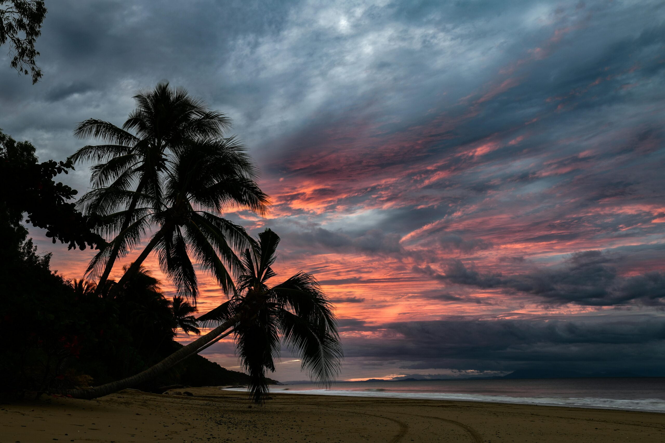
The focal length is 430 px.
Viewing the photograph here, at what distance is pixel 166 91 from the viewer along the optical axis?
51.5ft

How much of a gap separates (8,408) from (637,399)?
3417 centimetres

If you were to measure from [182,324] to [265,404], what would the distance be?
64.9 feet

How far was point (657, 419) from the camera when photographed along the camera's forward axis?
14.6 m

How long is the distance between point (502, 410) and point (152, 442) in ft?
49.5

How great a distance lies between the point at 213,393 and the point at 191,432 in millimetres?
25060

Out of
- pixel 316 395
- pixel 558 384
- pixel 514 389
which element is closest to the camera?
pixel 316 395

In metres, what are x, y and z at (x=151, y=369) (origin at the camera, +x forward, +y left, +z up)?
(10.41, 4.42, -3.63)

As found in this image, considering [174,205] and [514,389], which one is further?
[514,389]

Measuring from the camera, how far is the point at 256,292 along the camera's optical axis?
40.9ft

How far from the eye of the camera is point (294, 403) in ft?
64.3

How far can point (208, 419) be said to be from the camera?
10109mm

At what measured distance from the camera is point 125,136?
595 inches

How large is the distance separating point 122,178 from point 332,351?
892cm

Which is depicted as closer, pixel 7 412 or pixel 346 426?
pixel 7 412

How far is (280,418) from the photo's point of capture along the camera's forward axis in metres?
11.3

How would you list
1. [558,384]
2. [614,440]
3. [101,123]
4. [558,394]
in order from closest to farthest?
1. [614,440]
2. [101,123]
3. [558,394]
4. [558,384]

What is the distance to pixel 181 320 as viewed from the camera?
3488 cm

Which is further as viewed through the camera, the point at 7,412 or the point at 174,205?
the point at 174,205

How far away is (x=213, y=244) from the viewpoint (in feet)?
43.9

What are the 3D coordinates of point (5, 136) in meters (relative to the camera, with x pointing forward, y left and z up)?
(15.29, 11.73, 3.05)

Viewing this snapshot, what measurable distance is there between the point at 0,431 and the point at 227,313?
8.87 m

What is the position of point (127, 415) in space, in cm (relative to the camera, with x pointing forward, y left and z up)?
(841, 404, -383)
